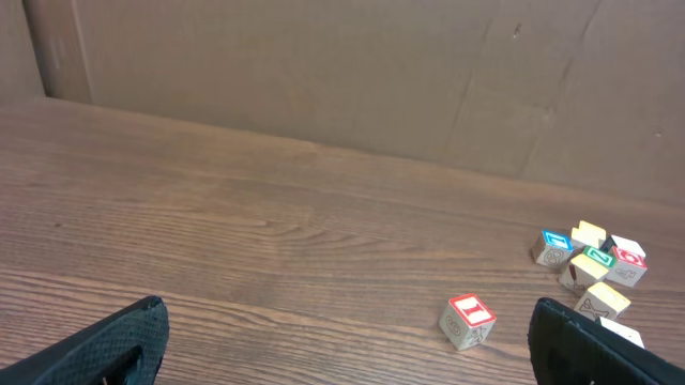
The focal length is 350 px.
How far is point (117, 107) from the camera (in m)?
0.631
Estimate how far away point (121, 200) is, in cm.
38.9
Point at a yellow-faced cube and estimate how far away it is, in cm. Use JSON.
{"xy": [603, 303], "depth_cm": 32.4}
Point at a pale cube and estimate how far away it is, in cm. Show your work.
Pixel: (467, 320)
Endpoints: (448, 304), (484, 339)
Apparent size = √((484 − 448)² + (339 − 304)²) = 50 px
Actual size ≈ 4.3 cm
Depth = focal length × actual size / apparent size = 350 × 4.3 / 50 = 30.1 cm
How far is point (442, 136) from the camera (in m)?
0.606
